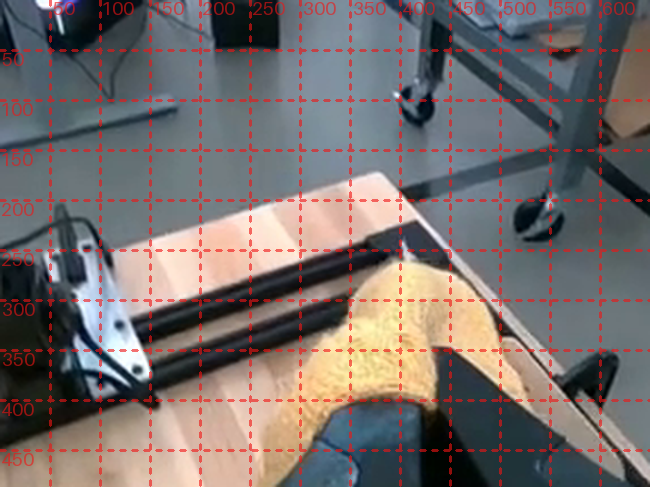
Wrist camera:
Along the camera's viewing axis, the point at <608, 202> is 2.02 m out.
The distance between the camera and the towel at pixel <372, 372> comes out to 0.09 m.
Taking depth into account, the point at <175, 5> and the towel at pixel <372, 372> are 3.01 m apart.
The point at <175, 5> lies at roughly 2.89 m from the camera.
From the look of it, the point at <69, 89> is 2.42 m from the camera.
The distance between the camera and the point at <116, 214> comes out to 1.96 m.
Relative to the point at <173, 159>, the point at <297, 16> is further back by 0.69 m.
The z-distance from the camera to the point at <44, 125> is 2.18 m.
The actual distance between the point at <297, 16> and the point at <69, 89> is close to 0.91 m.
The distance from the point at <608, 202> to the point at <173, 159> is 1.24 m.
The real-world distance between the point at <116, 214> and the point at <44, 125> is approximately 0.44 m.
